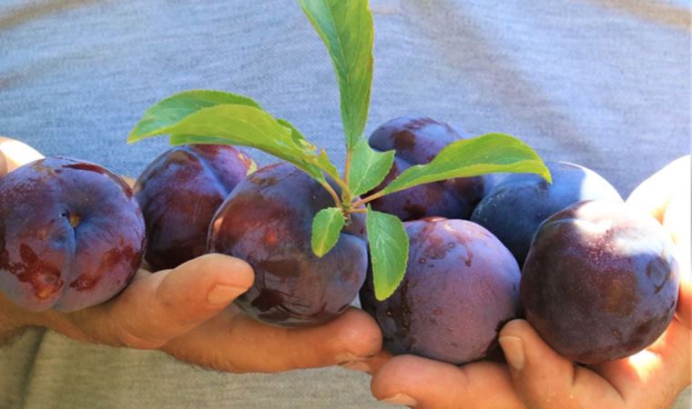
Is distance camera to pixel (345, 280) smaller than 630 mm?
1) No
2) Yes
Answer:
2) Yes
How long would a straight line from the green leaf located at (243, 134) to the plum located at (287, 248) be?
1) 46 mm
2) 31 mm
Answer:
1) 46 mm
Report the depth value at the green leaf located at (243, 134).
1) 780 mm
2) 1541 mm
3) 395 mm
Answer:
3) 395 mm
